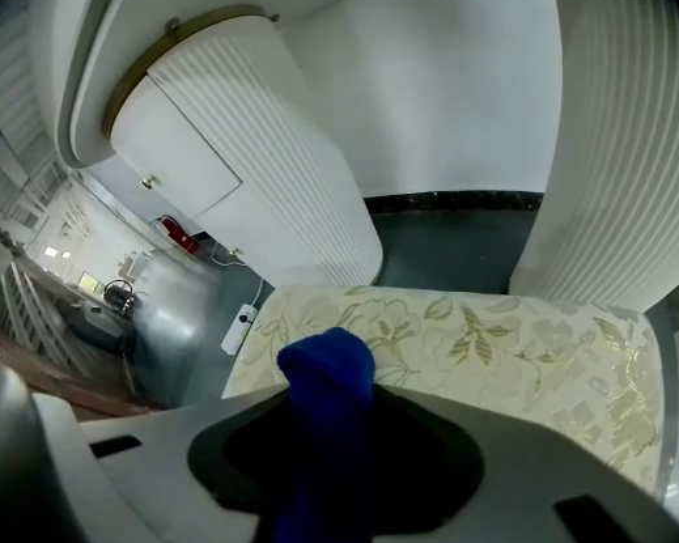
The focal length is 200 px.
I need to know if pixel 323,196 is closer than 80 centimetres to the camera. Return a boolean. true
